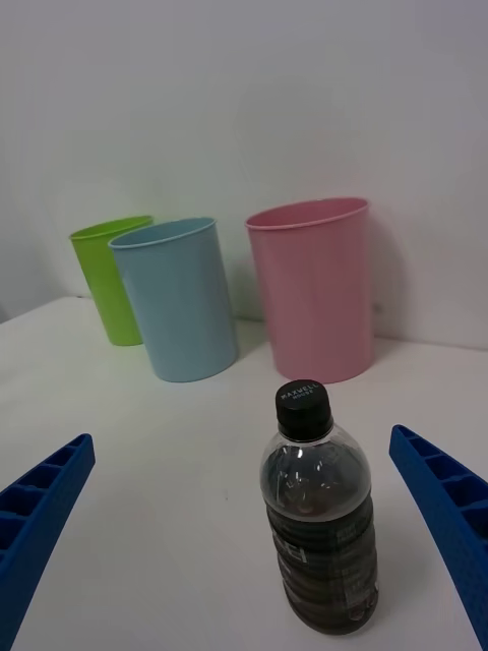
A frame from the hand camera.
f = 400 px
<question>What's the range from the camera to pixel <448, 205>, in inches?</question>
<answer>19.5 in</answer>
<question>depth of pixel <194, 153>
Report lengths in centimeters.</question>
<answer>69.0 cm</answer>
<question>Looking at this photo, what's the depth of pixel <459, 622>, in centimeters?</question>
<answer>26.5 cm</answer>
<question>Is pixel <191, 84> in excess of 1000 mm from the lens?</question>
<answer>No</answer>
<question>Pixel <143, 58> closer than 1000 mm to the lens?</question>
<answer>Yes</answer>
